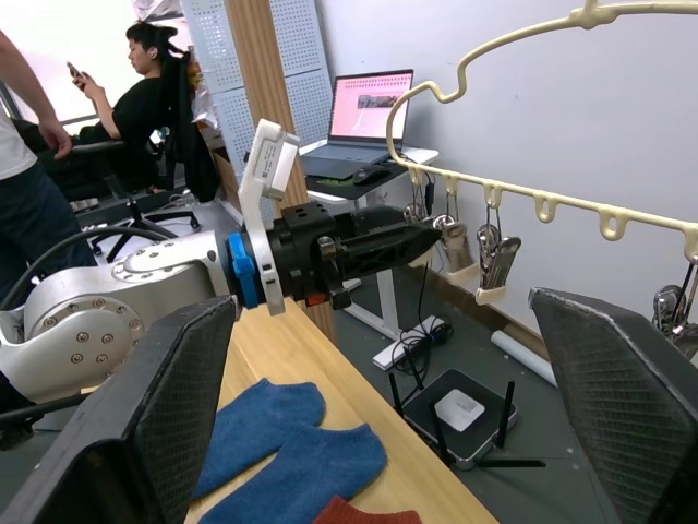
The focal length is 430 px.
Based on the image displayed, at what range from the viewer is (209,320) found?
3.44 inches

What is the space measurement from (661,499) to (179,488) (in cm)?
7.5

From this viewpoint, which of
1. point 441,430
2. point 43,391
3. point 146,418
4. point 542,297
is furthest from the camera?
point 441,430

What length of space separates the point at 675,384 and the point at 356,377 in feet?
1.466

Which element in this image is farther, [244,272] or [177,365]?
[244,272]

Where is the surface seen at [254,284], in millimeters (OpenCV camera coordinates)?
(-57, 14, 258)

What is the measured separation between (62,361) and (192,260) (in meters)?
0.080

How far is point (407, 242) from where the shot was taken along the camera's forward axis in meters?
0.276

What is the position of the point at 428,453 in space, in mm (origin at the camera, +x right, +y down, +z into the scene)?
(72, 180, 398)

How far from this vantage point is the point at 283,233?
266 millimetres

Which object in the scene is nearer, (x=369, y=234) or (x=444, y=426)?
(x=369, y=234)

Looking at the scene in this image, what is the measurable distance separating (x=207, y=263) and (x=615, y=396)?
8.21 inches

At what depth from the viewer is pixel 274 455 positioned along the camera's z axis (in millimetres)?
424

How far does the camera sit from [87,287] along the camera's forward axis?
0.715 feet

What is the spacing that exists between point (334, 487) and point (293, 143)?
0.936ft

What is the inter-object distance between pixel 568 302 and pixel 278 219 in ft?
0.711

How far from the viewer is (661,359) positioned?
6.7 cm

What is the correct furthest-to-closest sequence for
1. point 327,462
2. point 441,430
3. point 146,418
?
point 441,430, point 327,462, point 146,418

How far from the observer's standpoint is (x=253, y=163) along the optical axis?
24.8cm

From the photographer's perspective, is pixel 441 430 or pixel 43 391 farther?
pixel 441 430

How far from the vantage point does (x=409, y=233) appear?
27.8 cm

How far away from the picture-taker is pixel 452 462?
3.512ft

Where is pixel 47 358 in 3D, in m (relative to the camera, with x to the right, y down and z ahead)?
(-0.149, 0.048, 0.209)
